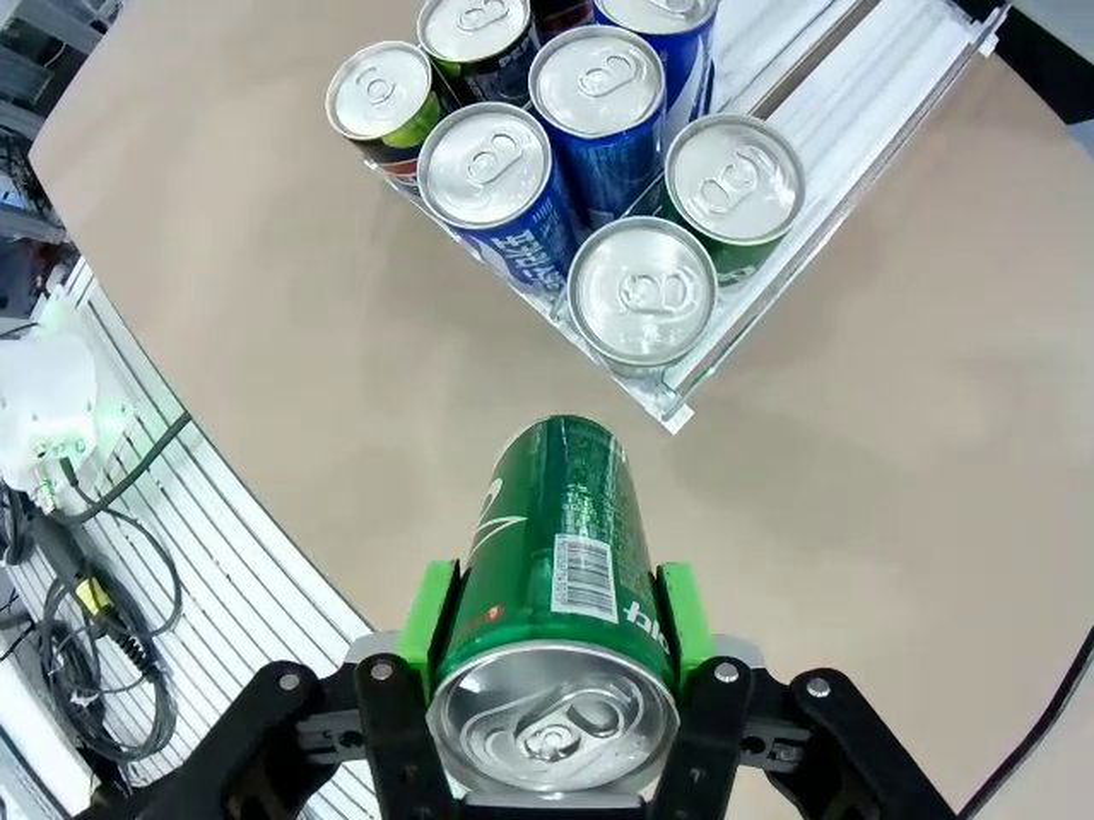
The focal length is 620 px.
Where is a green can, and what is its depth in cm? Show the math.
Position in the image: (563, 566)
Edges: (456, 611), (656, 598)
Size in the image = √((656 − 456)² + (611 − 598)²) = 200 px
Real size ≈ 4.0 cm
Distance from the camera = focal length × real size / size in the image = 620 × 4.0 / 200 = 12.4 cm
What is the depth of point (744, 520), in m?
0.338
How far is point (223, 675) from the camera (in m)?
0.555
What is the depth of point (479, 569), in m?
0.126
